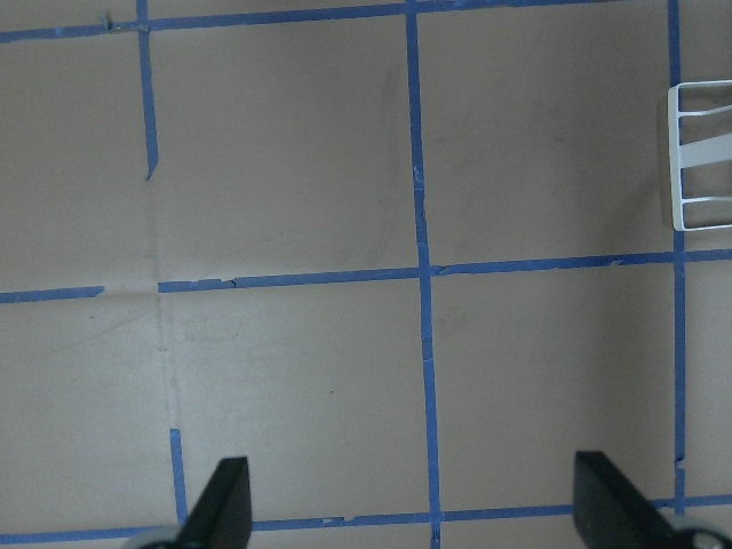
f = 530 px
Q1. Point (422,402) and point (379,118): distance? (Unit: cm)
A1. They're about 27.0 cm apart.

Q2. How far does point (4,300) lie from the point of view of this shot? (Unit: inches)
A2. Looks like 19.7 in.

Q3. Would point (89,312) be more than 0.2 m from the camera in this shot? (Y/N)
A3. Y

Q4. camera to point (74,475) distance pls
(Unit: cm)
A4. About 51.8 cm.

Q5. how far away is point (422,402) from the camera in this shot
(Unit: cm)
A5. Point (422,402) sits about 51.3 cm away.

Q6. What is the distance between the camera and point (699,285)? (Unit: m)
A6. That's 0.501 m.

